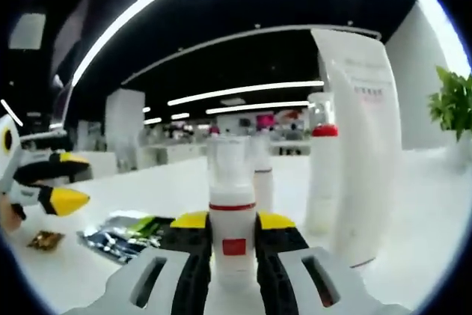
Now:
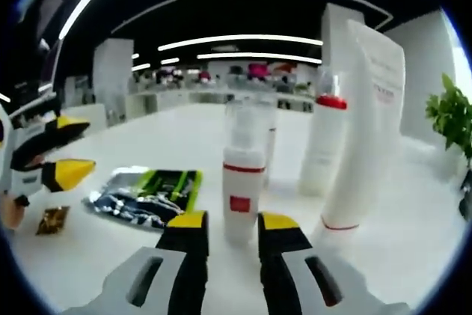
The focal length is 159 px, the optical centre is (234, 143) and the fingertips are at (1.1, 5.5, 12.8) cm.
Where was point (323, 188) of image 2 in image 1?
[329, 223]
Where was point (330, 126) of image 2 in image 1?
[328, 155]
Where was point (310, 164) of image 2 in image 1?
[314, 201]
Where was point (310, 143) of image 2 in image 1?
[310, 178]
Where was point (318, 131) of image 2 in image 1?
[316, 164]
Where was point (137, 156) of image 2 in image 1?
[139, 201]
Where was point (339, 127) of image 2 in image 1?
[335, 155]
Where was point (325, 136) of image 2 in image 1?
[323, 167]
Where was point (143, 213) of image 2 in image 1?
[132, 253]
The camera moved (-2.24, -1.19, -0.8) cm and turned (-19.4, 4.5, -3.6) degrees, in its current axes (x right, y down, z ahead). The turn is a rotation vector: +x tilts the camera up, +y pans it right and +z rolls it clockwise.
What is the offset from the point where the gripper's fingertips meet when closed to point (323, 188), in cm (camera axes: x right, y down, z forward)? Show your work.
Match in image 1: (329, 223)
Lens distortion: too large to triangulate
Estimated depth ≈ 18.8 cm
Right of the camera ≈ 12.2 cm
Down from the camera ≈ 6.2 cm
Offset = (right, down, depth) − fingertips = (12.2, 6.2, 18.8) − (1.1, 5.5, 12.8) = (11.1, 0.7, 6.0) cm
Is that point where the fingertips would close? no
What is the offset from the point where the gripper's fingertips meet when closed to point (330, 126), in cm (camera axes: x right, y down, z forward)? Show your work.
Match in image 1: (328, 155)
Lens distortion: too large to triangulate
Estimated depth ≈ 15.8 cm
Right of the camera ≈ 11.1 cm
Down from the camera ≈ -2.0 cm
Offset = (right, down, depth) − fingertips = (11.1, -2.0, 15.8) − (1.1, 5.5, 12.8) = (10.0, -7.5, 3.0) cm
Is that point where the fingertips would close? no
